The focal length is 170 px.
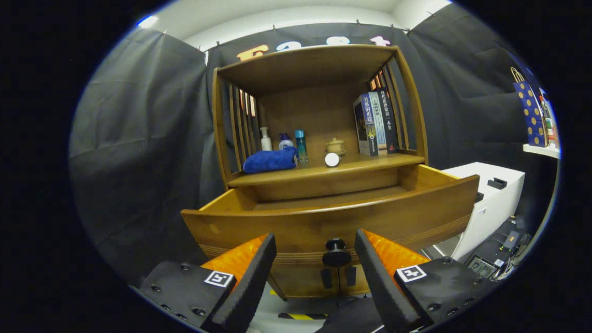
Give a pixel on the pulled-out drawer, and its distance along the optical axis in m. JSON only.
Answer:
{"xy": [268, 228], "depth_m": 0.227}

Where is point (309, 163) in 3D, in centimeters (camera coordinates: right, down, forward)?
(4.5, -1.0, 57.7)

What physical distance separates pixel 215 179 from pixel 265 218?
941mm

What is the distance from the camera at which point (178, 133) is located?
2.668ft

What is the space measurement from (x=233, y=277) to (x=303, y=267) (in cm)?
21.4

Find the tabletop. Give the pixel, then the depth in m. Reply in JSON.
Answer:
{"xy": [372, 163], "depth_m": 0.408}

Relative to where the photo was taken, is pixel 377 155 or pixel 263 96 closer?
pixel 377 155

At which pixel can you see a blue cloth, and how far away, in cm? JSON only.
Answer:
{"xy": [271, 160], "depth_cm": 52.9}

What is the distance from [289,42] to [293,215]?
142.6 cm

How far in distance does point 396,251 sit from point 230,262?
116 millimetres

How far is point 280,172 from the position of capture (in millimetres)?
487

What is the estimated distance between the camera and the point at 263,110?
746mm

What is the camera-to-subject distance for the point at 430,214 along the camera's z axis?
0.622 ft

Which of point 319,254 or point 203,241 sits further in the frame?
point 203,241

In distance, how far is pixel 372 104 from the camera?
50.9cm

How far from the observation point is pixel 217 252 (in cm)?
26.4

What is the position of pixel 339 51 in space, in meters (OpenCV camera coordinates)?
(0.116, -0.395, 0.378)

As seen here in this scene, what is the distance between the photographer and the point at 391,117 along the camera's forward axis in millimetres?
505

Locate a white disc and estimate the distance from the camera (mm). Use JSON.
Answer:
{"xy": [332, 160], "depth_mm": 442}

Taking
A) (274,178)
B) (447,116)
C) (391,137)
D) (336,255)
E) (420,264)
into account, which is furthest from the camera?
(447,116)

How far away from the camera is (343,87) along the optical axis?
0.684 m
